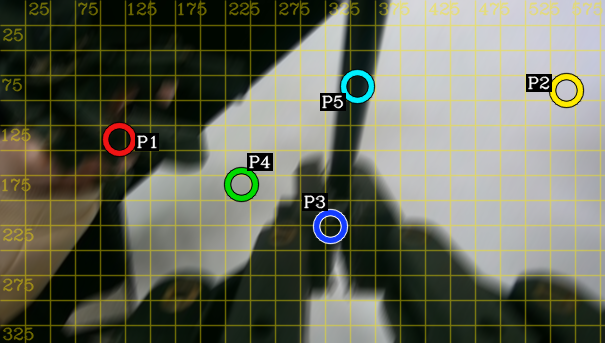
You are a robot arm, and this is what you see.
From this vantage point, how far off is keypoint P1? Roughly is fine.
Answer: Approx. 16 centimeters
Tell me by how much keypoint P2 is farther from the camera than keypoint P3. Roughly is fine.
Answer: Approx. 12 centimeters
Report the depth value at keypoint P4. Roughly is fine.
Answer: Approx. 33 centimeters
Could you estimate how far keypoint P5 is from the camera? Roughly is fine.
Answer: Approx. 7 centimeters
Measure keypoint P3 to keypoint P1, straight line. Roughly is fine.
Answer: Approx. 14 centimeters
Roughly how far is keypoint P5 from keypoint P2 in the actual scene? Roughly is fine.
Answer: Approx. 21 centimeters
